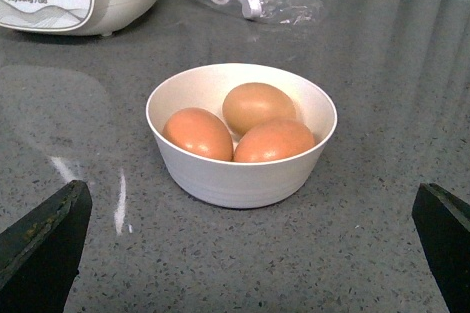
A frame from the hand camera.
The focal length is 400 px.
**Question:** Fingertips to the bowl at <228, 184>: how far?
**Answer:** 11.7 centimeters

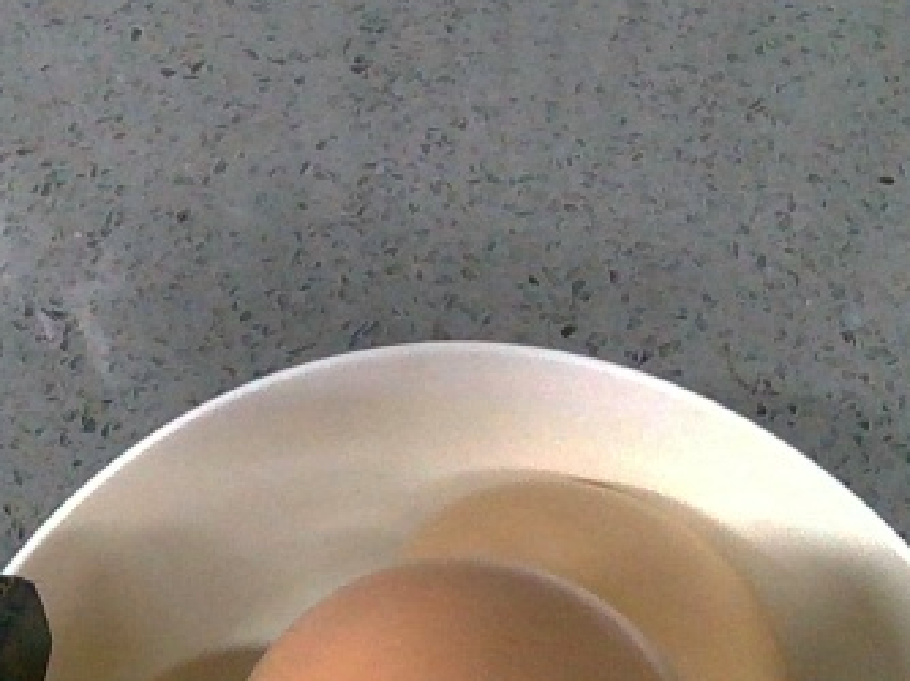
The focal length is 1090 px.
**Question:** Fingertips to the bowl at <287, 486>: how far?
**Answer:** 4.4 centimeters

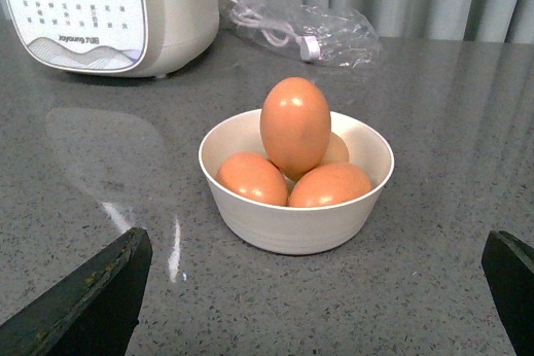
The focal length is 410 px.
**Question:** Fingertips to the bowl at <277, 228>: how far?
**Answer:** 12.0 centimeters

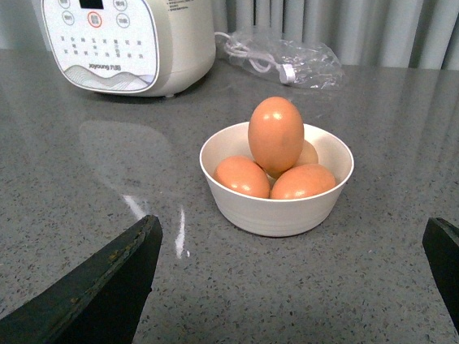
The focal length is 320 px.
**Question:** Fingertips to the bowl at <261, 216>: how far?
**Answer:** 12.0 centimeters

